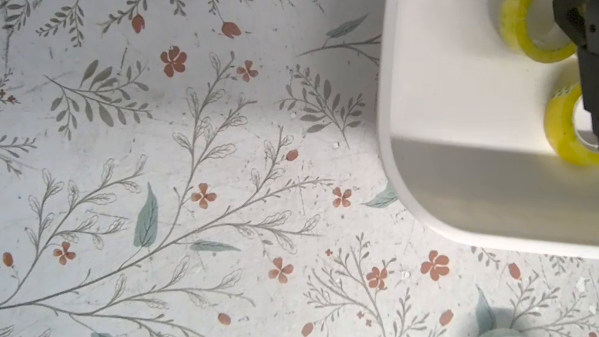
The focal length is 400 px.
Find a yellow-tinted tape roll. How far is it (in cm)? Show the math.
Pixel: (568, 147)
Edges: (556, 93), (584, 166)
Apparent size = sqrt((584 - 556)**2 + (166 - 93)**2) = 78 px
Physical size ~ 4.4 cm
Distance = focal length * physical size / apparent size = 400 * 4.4 / 78 = 22.6 cm
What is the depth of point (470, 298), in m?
0.245
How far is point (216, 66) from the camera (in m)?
0.250
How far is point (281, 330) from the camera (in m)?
0.241
